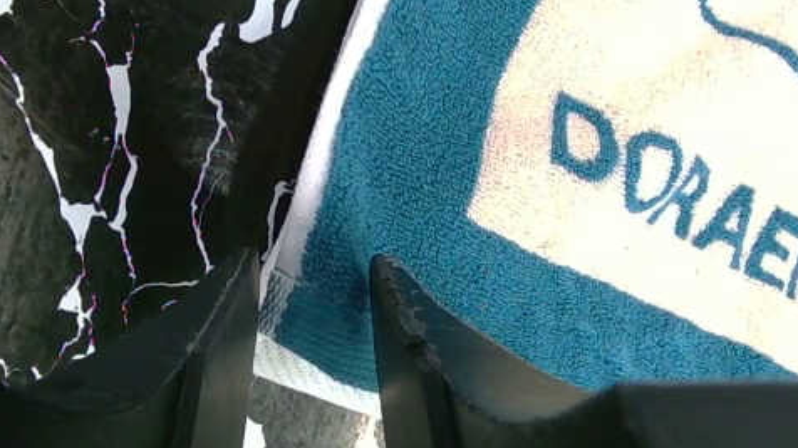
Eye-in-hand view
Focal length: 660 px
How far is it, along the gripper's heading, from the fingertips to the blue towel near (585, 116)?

6.3 centimetres

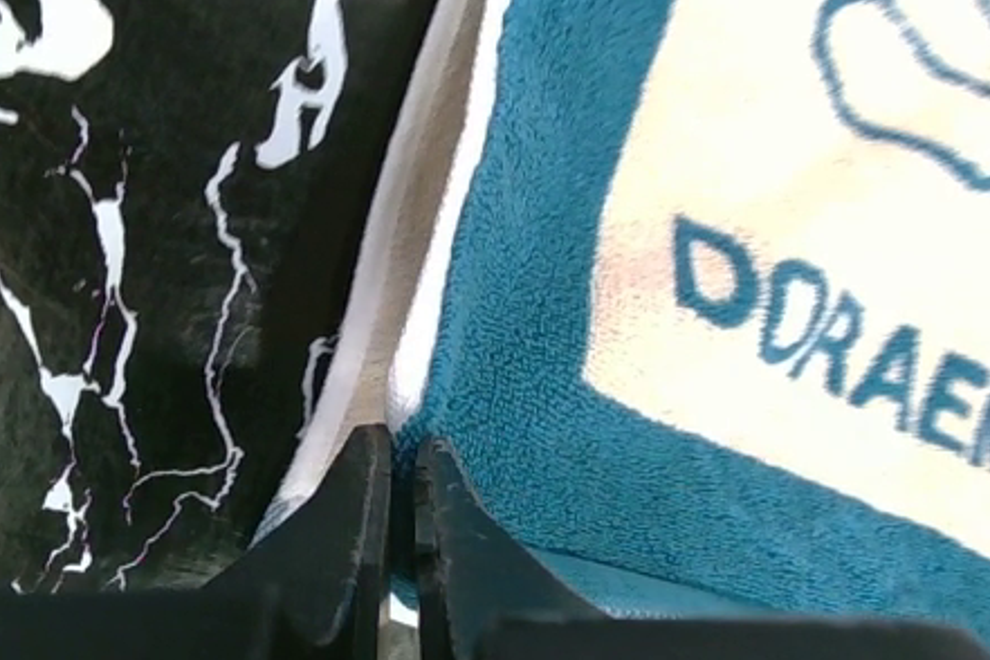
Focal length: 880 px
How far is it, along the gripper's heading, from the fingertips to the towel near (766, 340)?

5.2 centimetres

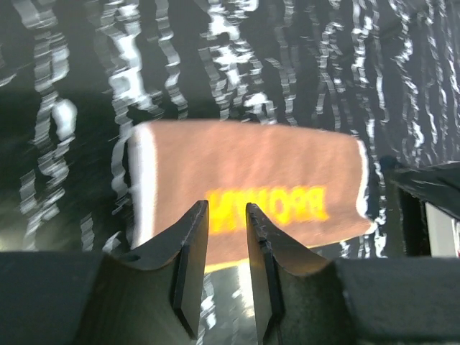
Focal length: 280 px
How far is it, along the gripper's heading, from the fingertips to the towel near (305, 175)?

10.4 centimetres

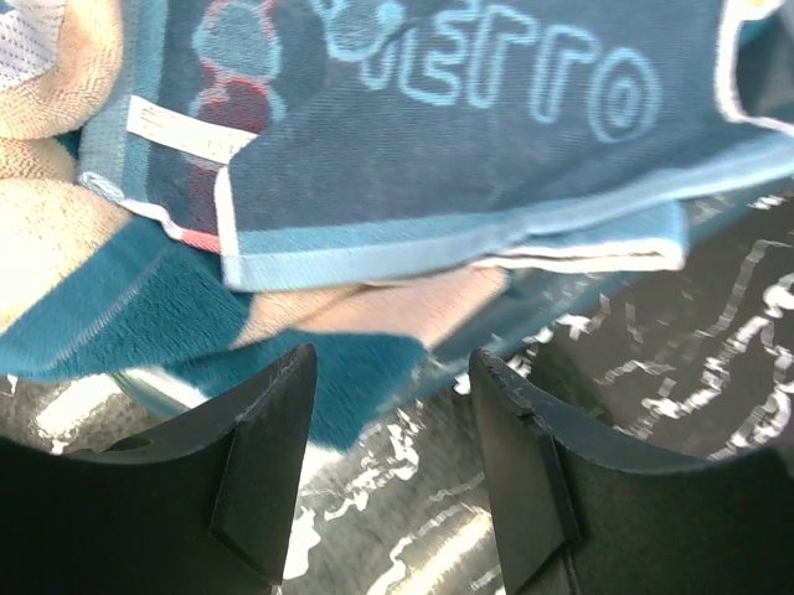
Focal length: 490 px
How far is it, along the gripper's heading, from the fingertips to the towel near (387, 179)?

9.4 centimetres

